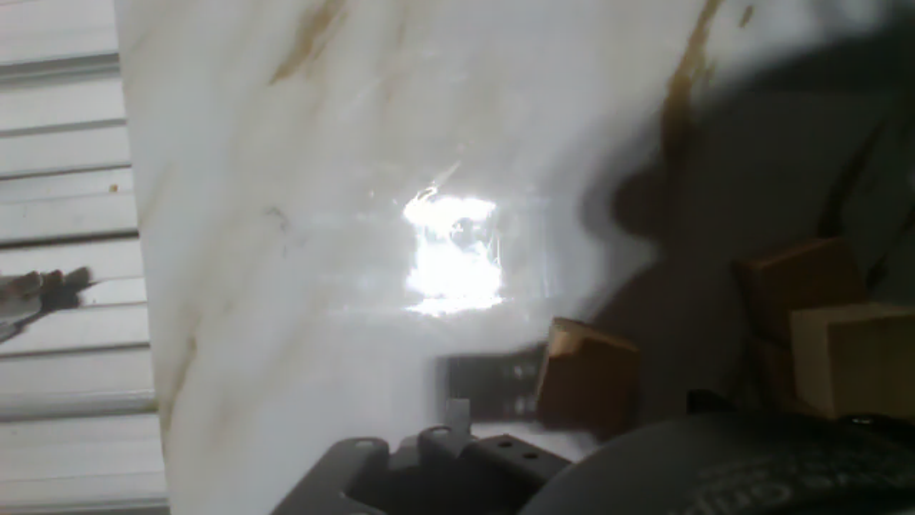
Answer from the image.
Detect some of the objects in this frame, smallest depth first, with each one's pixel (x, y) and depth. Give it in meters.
wooden block: [858, 358], 0.192 m
wooden block: [818, 272], 0.219 m
wooden block: [588, 379], 0.225 m

